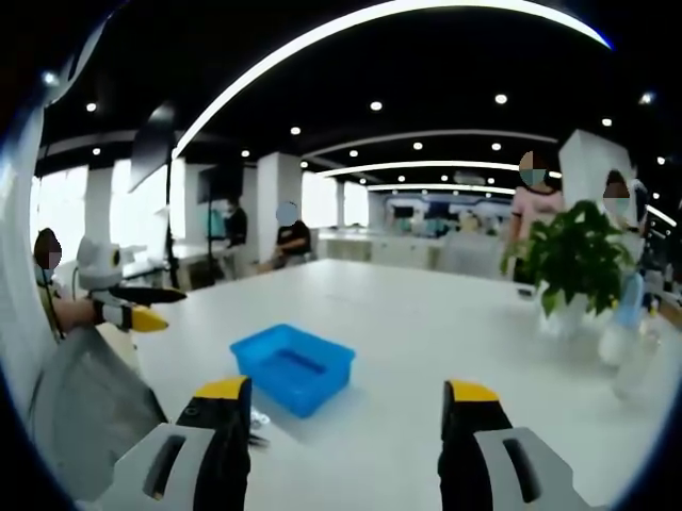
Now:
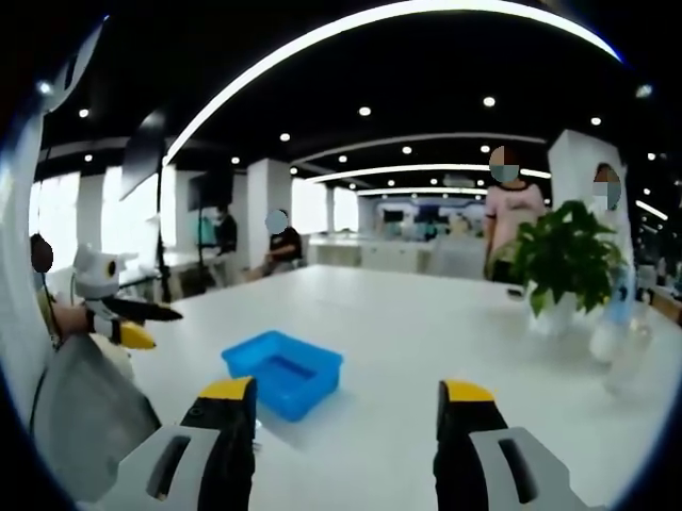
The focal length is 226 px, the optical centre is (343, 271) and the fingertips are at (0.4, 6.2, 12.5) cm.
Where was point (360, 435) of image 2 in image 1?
[369, 433]
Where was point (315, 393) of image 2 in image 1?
[326, 388]
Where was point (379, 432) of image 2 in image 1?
[388, 430]
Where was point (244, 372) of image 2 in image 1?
[253, 366]
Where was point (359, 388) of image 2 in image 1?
[369, 384]
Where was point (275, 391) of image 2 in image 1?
[285, 386]
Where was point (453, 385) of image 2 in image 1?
[458, 386]
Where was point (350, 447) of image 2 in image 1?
[358, 444]
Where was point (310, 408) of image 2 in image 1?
[320, 403]
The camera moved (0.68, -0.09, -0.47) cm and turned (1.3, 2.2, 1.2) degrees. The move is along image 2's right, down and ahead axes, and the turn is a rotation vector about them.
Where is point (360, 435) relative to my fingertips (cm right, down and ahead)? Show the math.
In image 1: (369, 433)
Lens distortion: too large to triangulate
Depth by eye ≈ 22.6 cm
Right of the camera ≈ 2.1 cm
Down from the camera ≈ 20.4 cm
Offset = (right, down, depth) − fingertips = (2.1, 20.4, 22.6) − (0.4, 6.2, 12.5) = (1.7, 14.2, 10.1) cm
If I closed now, would that point be between the fingertips? no
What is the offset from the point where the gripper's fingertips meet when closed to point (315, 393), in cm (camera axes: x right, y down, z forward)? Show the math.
In image 1: (326, 388)
Lens distortion: too large to triangulate
Depth by eye ≈ 27.2 cm
Right of the camera ≈ -3.8 cm
Down from the camera ≈ 16.5 cm
Offset = (right, down, depth) − fingertips = (-3.8, 16.5, 27.2) − (0.4, 6.2, 12.5) = (-4.2, 10.3, 14.7) cm
If I closed now, would that point be between the fingertips? no
